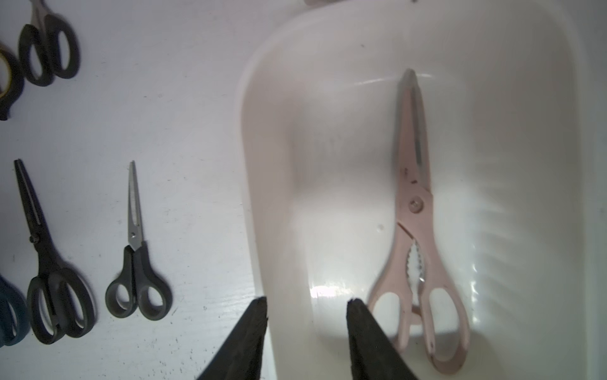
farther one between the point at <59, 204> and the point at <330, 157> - the point at <59, 204>
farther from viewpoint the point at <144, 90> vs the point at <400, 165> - the point at <144, 90>
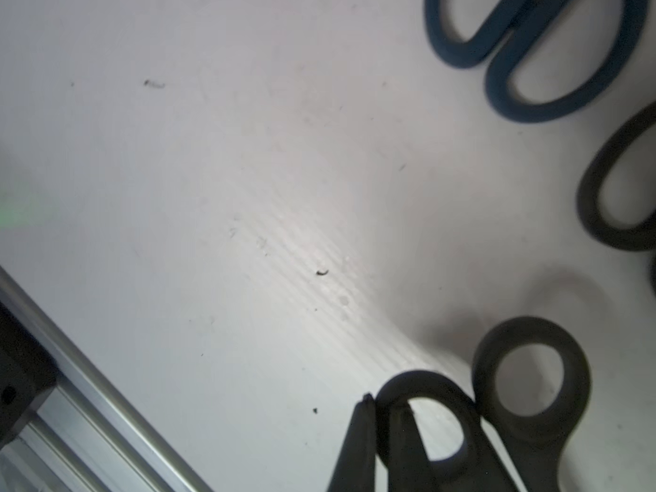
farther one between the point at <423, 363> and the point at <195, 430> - the point at <195, 430>
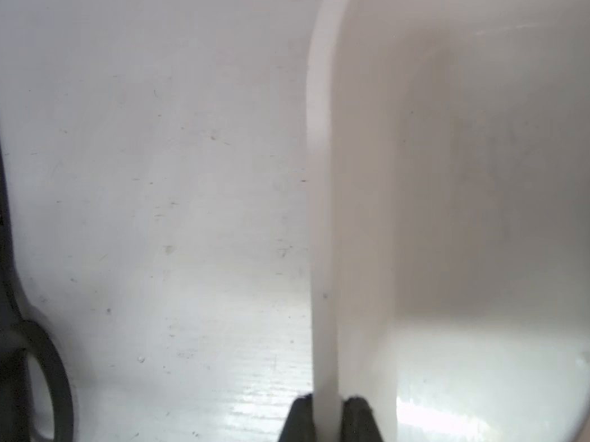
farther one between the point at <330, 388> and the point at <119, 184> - the point at <119, 184>
